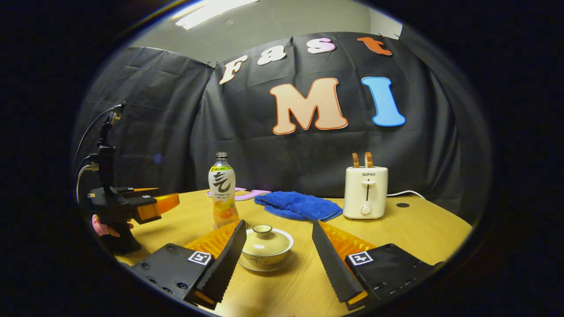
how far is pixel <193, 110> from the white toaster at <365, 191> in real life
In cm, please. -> 129.4 cm
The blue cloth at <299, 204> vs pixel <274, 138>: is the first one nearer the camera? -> yes
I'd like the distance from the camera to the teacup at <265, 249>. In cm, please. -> 15.5 cm
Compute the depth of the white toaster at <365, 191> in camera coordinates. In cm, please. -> 33.7 cm
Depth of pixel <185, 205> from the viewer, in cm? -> 47.3 cm
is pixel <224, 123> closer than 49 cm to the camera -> no
